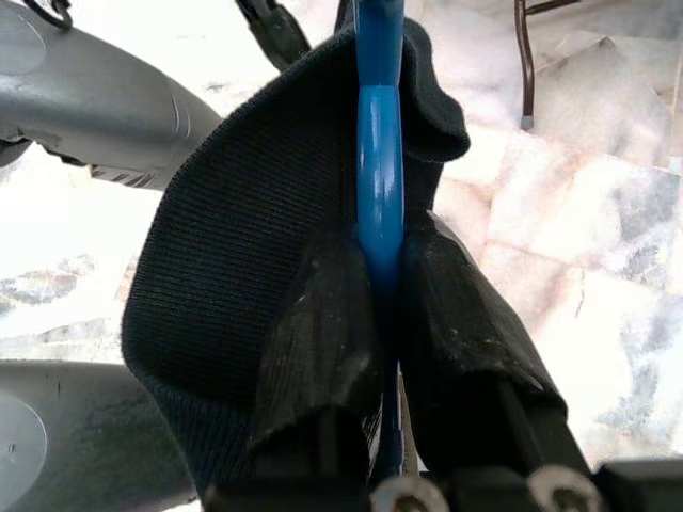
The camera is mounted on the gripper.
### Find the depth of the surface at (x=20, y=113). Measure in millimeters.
244 millimeters

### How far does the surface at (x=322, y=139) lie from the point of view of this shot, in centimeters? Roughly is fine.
10 centimeters

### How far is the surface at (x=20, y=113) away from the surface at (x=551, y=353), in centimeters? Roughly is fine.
85 centimeters

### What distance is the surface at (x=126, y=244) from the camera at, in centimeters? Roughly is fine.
93 centimeters

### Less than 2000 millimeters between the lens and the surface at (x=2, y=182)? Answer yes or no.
Yes

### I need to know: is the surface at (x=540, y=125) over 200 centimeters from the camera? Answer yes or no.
No

